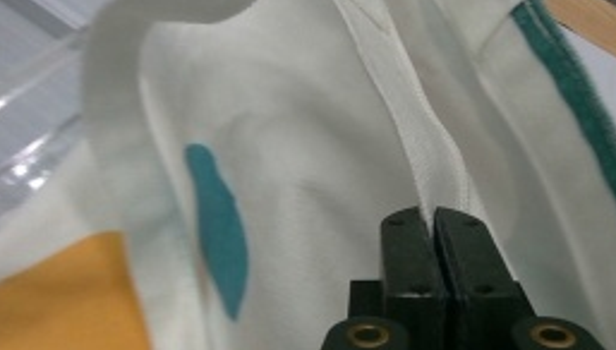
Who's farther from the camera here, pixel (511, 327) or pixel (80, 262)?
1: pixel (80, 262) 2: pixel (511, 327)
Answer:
1
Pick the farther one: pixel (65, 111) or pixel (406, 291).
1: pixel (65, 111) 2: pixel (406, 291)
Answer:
1
